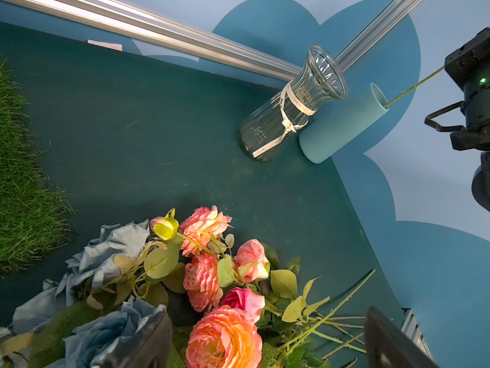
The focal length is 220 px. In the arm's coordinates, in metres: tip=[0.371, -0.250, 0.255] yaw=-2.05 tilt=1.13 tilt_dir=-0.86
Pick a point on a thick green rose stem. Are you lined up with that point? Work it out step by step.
Thick green rose stem: at (298, 339)
Where the gripper would land, going straight down: (141, 320)
Error right in the image ≈ 0.217 m
Error up in the image ≈ -0.023 m
Image right, in the arm's axes = (cos(yaw), sin(yaw)) = (cos(-2.05), sin(-2.05)) = (-0.461, -0.887)
Image up, in the arm's axes = (-sin(yaw), cos(yaw)) = (0.887, -0.461)
Move = error right * image right + error up * image up = 0.217 * (-0.461, -0.887) + (-0.023) * (0.887, -0.461) = (-0.120, -0.182) m
Target = tip + move = (0.371, -0.250) + (-0.120, -0.182) = (0.251, -0.432) m
Length of the move = sqrt((-0.120)^2 + (-0.182)^2) = 0.218 m
Lined up (within 0.02 m)? 0.218 >= 0.02, so no
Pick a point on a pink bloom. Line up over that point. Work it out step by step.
Pink bloom: at (250, 253)
Where the gripper would land, going straight down: (141, 320)
Error right in the image ≈ 0.120 m
Error up in the image ≈ 0.083 m
Image right, in the arm's axes = (cos(yaw), sin(yaw)) = (cos(-2.05), sin(-2.05)) = (-0.461, -0.887)
Image up, in the arm's axes = (-sin(yaw), cos(yaw)) = (0.887, -0.461)
Move = error right * image right + error up * image up = 0.120 * (-0.461, -0.887) + 0.083 * (0.887, -0.461) = (0.018, -0.145) m
Target = tip + move = (0.371, -0.250) + (0.018, -0.145) = (0.389, -0.395) m
Length of the move = sqrt(0.018^2 + (-0.145)^2) = 0.146 m
Lined up to begin with (within 0.02 m)? 0.146 >= 0.02, so no
